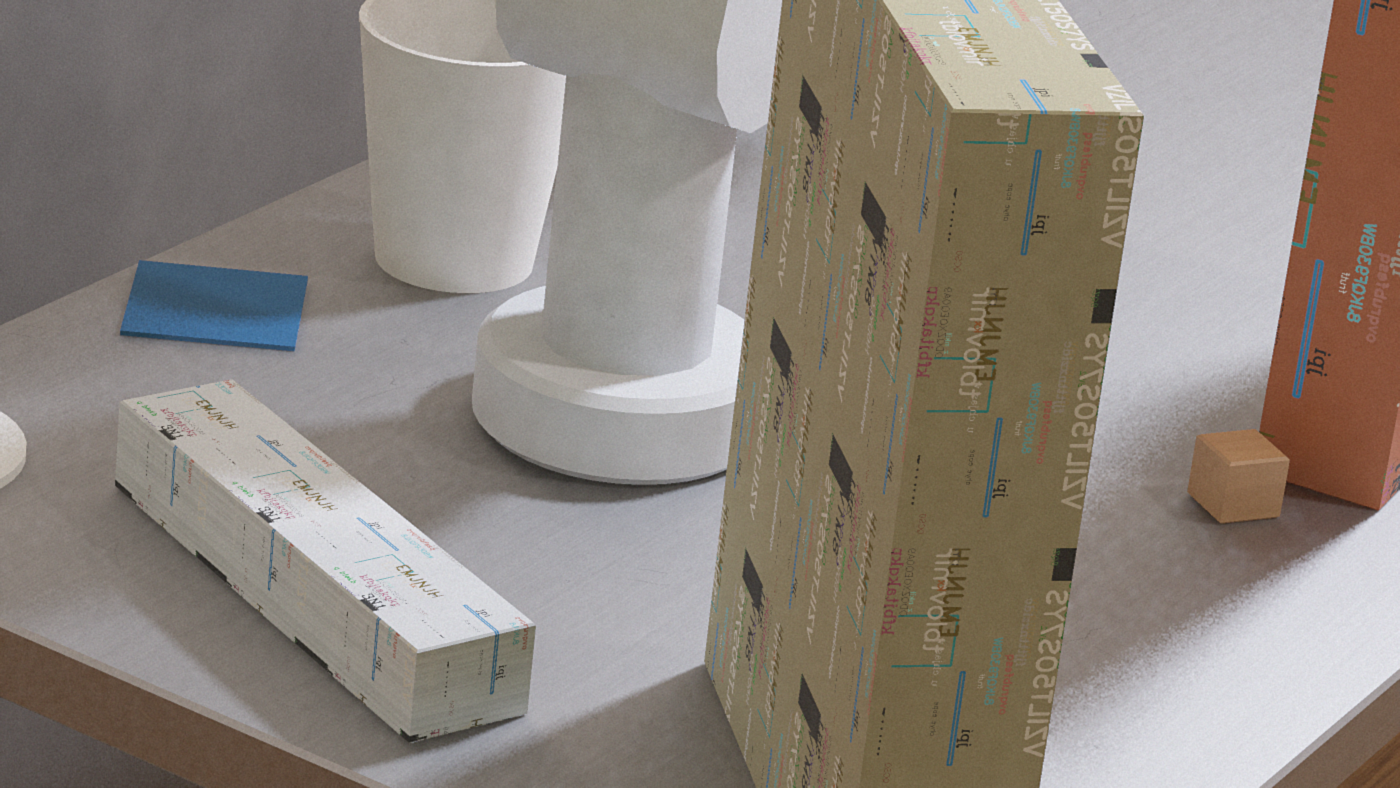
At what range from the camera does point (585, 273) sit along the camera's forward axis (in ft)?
5.49

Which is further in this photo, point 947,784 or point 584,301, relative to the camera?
point 584,301

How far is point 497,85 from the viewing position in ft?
5.81

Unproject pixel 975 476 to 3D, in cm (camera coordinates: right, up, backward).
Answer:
(8.0, -2.4, -132.8)

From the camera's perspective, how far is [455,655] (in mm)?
1491

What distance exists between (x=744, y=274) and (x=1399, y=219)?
0.30 m

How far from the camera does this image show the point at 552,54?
5.404 ft

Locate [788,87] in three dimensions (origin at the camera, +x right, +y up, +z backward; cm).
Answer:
(2.8, 9.7, -145.5)

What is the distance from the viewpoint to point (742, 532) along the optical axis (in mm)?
1512

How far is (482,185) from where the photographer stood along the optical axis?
5.889 ft

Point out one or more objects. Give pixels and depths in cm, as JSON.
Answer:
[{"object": "block", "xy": [1238, 476], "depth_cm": 169.7}, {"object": "box", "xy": [326, 560], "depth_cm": 153.1}]

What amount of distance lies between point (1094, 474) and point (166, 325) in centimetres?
35.9

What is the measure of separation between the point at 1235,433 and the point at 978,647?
0.39 meters

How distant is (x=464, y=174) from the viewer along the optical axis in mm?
1791

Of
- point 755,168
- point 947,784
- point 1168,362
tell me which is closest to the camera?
point 947,784

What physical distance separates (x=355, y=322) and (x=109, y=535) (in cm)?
20.9

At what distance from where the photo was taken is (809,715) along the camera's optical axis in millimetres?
1425

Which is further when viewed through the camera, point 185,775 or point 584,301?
point 584,301
